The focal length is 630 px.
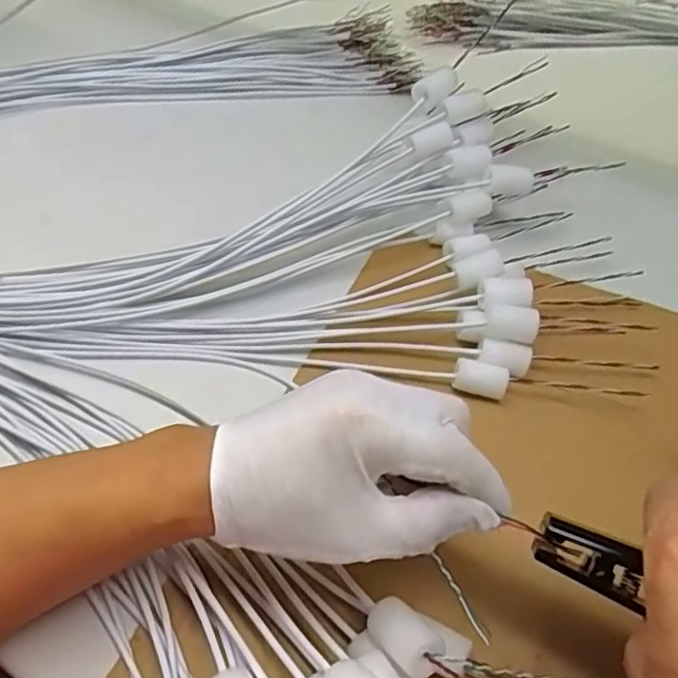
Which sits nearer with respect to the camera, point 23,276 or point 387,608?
point 387,608

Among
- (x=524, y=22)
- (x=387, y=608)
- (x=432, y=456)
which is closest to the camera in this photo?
(x=432, y=456)

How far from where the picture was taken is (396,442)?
0.252m

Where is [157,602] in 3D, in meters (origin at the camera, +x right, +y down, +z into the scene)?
(-0.095, 0.138, 0.329)

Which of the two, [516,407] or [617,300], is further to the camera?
[617,300]

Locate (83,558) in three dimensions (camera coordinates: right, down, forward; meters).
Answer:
(-0.114, 0.098, 0.281)

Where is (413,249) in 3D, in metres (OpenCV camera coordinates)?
(0.059, -0.070, 0.493)

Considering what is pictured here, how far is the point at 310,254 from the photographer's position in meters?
0.473

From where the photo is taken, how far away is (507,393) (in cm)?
41.3

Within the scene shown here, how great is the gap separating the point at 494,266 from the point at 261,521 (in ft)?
0.859

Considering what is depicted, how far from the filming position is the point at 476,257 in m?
0.447

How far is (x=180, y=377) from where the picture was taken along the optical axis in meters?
0.429

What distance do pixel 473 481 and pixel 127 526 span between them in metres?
0.151

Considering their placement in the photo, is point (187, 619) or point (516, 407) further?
point (516, 407)

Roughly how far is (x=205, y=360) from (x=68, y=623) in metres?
0.178

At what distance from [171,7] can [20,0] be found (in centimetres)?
18.5

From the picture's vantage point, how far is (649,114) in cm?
76.3

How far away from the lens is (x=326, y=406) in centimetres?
26.4

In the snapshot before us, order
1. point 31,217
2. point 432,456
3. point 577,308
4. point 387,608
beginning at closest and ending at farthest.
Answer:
1. point 432,456
2. point 387,608
3. point 577,308
4. point 31,217

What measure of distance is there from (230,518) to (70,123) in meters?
0.523

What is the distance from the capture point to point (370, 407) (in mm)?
257

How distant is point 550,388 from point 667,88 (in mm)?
538

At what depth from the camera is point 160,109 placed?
0.652 metres
